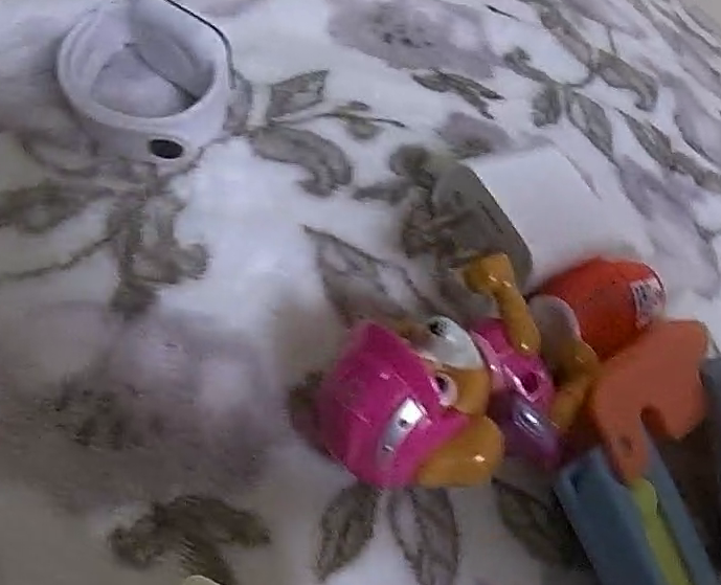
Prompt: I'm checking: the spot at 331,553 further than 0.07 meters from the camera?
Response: yes

